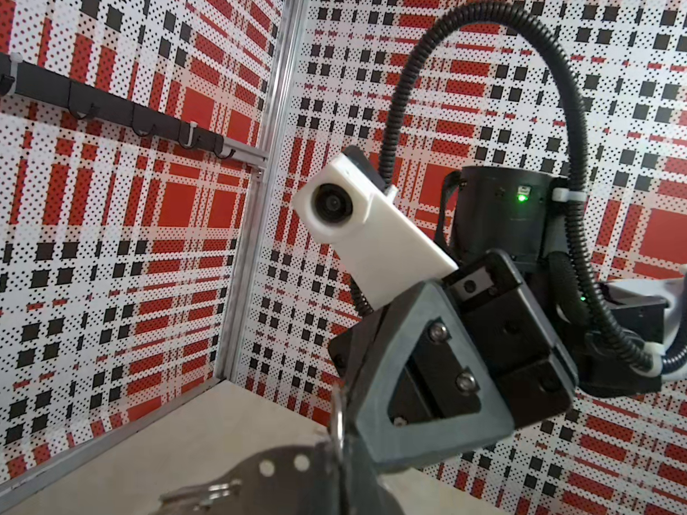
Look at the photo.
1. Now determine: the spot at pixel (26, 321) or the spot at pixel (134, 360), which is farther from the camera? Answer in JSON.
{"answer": "spot at pixel (134, 360)"}
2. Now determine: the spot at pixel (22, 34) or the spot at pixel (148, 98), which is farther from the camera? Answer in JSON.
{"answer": "spot at pixel (148, 98)"}
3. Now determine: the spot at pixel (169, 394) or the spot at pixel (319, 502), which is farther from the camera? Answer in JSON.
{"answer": "spot at pixel (169, 394)"}
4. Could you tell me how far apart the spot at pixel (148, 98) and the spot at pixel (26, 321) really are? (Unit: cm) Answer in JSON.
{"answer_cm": 31.4}
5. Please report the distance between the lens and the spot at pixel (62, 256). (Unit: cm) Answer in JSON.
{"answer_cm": 48.7}
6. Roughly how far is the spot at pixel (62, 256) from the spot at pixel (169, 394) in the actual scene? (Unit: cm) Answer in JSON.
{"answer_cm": 35.9}
